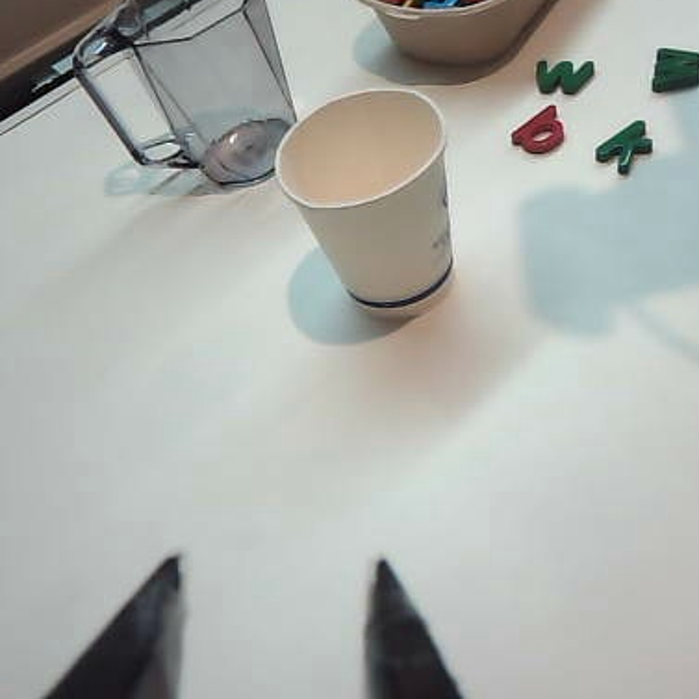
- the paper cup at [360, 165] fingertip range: 31 centimeters
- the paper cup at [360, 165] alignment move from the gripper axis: 1 centimeter to the right, 7 centimeters down
